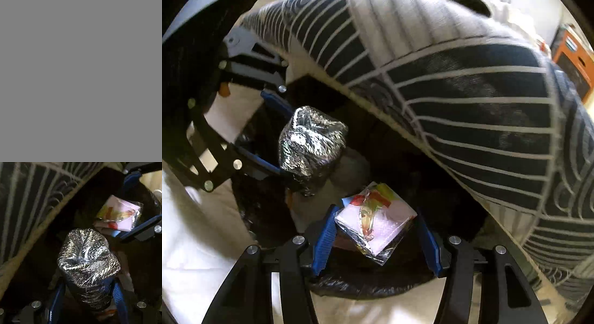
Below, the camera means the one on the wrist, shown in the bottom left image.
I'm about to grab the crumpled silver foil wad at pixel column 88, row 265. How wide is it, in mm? 44 mm
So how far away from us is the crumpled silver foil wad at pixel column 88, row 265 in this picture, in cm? 8.9 cm
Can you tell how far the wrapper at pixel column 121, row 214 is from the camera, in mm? 145 mm
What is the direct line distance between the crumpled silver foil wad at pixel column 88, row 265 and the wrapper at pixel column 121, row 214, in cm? 8.8 cm
